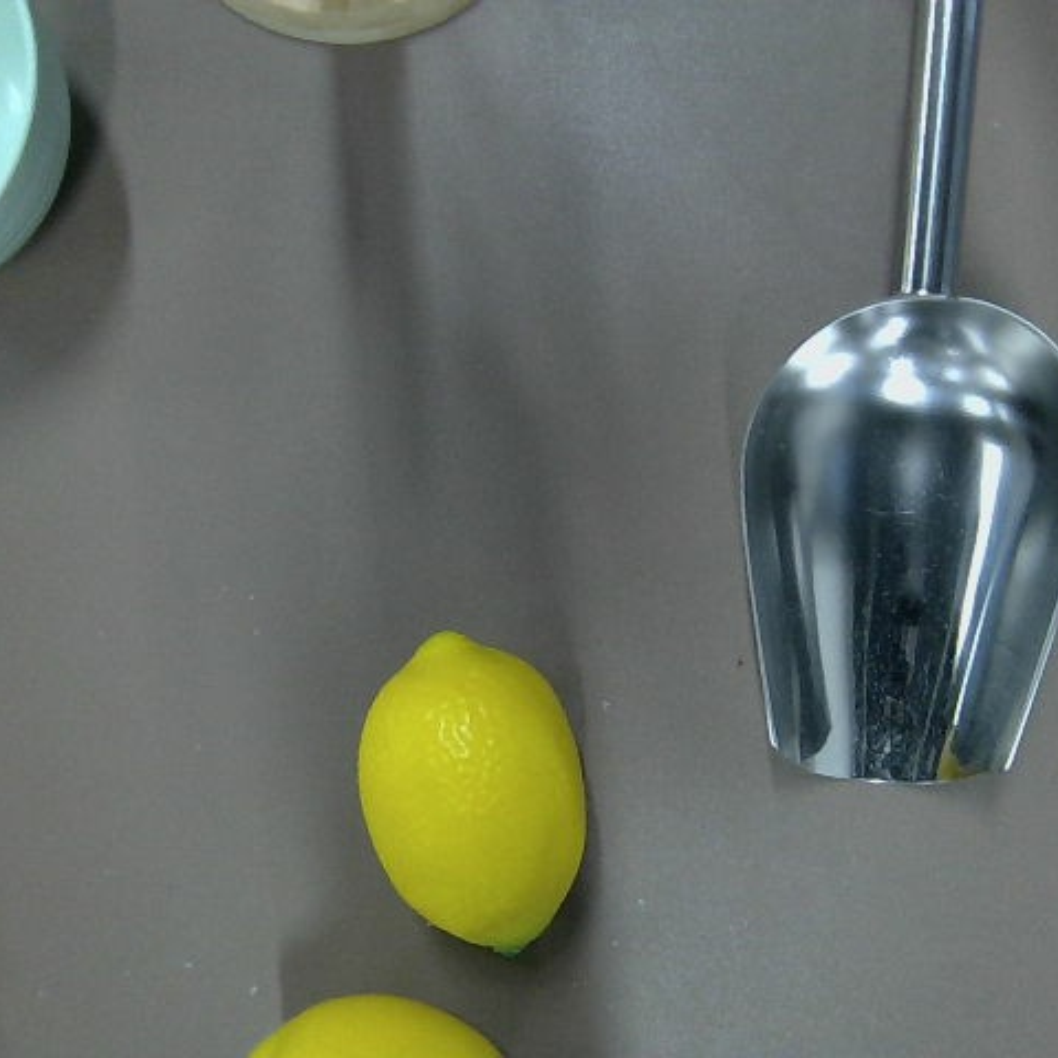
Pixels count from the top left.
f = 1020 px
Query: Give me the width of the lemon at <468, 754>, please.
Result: ~0.070 m.
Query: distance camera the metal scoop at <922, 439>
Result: ~0.290 m.
